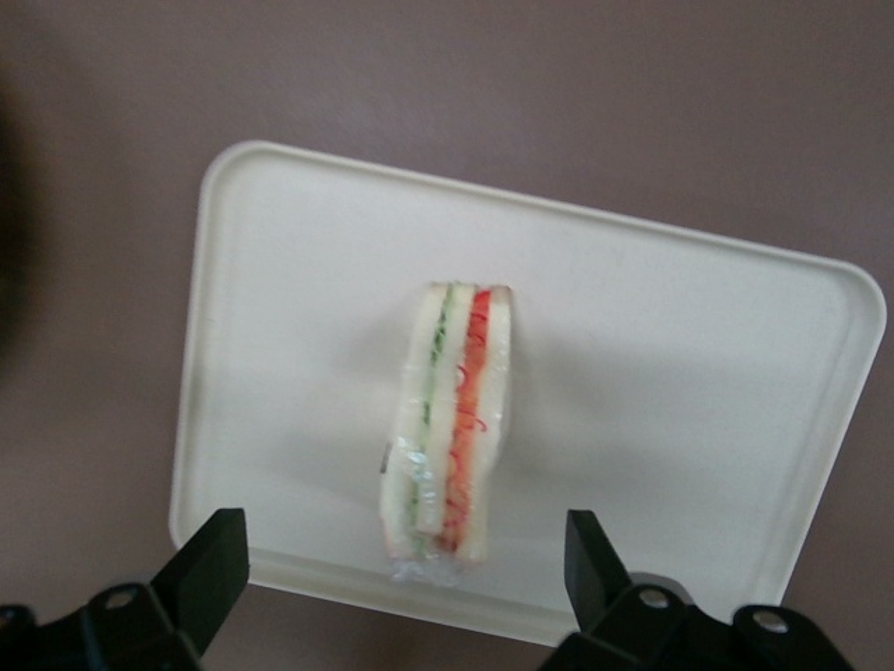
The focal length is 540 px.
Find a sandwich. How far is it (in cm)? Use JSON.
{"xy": [454, 425], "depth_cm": 25.4}
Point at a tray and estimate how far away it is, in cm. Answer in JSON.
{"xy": [672, 364], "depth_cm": 31.1}
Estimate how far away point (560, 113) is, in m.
0.29
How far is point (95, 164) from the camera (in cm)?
30.5
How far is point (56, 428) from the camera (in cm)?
33.9
